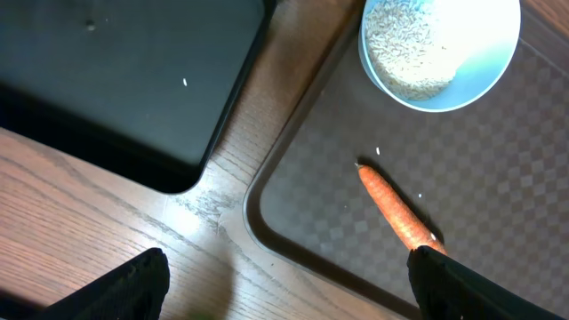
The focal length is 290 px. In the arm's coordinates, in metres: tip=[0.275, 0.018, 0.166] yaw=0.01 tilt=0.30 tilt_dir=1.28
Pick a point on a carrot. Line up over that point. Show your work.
Carrot: pixel (415, 236)
Going straight down, the gripper lands at: (269, 165)
Offset right in the picture ≈ 0.133 m
Offset up in the picture ≈ -0.062 m
Picture right, in the arm's axes = (cos(yaw), sin(yaw)) = (cos(0.01), sin(0.01)) = (1.000, 0.010)
Picture up, in the arm's axes = (-sin(yaw), cos(yaw)) = (-0.010, 1.000)
Move = offset right × picture right + offset up × picture up = 0.133 × (1.000, 0.010) + (-0.062) × (-0.010, 1.000) = (0.134, -0.061) m
New position = tip + move = (0.275, 0.018) + (0.134, -0.061) = (0.409, -0.043) m
Distance to move = √(0.134² + (-0.061)²) = 0.147 m
Already lined up (within 0.02 m)? 0.147 ≥ 0.02, so no
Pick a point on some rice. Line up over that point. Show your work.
Rice: pixel (410, 47)
Going straight down, the gripper lands at: (269, 165)
Offset right in the picture ≈ 0.116 m
Offset up in the picture ≈ 0.103 m
Picture right, in the arm's axes = (cos(yaw), sin(yaw)) = (cos(0.01), sin(0.01)) = (1.000, 0.010)
Picture up, in the arm's axes = (-sin(yaw), cos(yaw)) = (-0.010, 1.000)
Move = offset right × picture right + offset up × picture up = 0.116 × (1.000, 0.010) + 0.103 × (-0.010, 1.000) = (0.115, 0.104) m
New position = tip + move = (0.275, 0.018) + (0.115, 0.104) = (0.390, 0.122) m
Distance to move = √(0.115² + 0.104²) = 0.155 m
Already lined up (within 0.02 m)? 0.155 ≥ 0.02, so no
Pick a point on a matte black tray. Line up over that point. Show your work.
Matte black tray: pixel (473, 160)
Going straight down, the gripper lands at: (269, 165)
Offset right in the picture ≈ 0.198 m
Offset up in the picture ≈ 0.004 m
Picture right, in the arm's axes = (cos(yaw), sin(yaw)) = (cos(0.01), sin(0.01)) = (1.000, 0.010)
Picture up, in the arm's axes = (-sin(yaw), cos(yaw)) = (-0.010, 1.000)
Move = offset right × picture right + offset up × picture up = 0.198 × (1.000, 0.010) + 0.004 × (-0.010, 1.000) = (0.198, 0.006) m
New position = tip + move = (0.275, 0.018) + (0.198, 0.006) = (0.473, 0.024) m
Distance to move = √(0.198² + 0.006²) = 0.198 m
Already lined up (within 0.02 m)? 0.198 ≥ 0.02, so no
